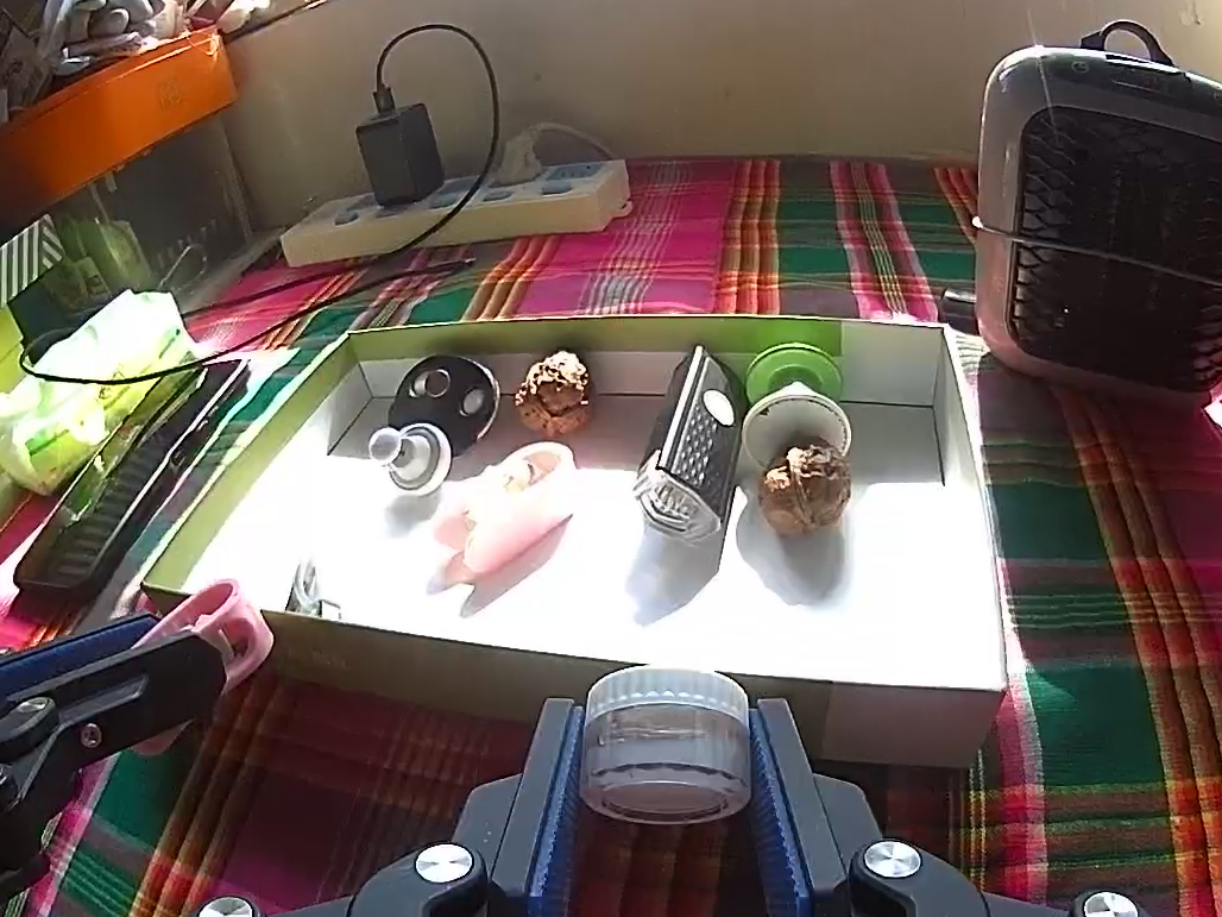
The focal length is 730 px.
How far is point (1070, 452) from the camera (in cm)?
23.4
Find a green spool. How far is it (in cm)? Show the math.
Pixel: (788, 372)
Opposite edges: (746, 374), (838, 369)
Size in pixels = √((838 - 746)² + (374 - 369)²) = 92 px
True size ≈ 3.1 cm
Depth = focal length · true size / size in pixels = 730 · 3.1 / 92 = 24.6 cm
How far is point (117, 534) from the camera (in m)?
0.257
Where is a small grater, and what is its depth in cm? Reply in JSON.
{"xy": [693, 444], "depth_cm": 21.8}
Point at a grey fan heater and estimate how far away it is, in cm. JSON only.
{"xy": [1127, 242], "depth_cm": 20.2}
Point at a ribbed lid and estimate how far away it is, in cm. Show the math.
Pixel: (667, 695)
Opposite edges: (589, 693), (746, 696)
Size in pixels = √((746 - 589)² + (696 - 693)²) = 157 px
True size ≈ 2.5 cm
Depth = focal length · true size / size in pixels = 730 · 2.5 / 157 = 11.6 cm
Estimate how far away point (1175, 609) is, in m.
0.180
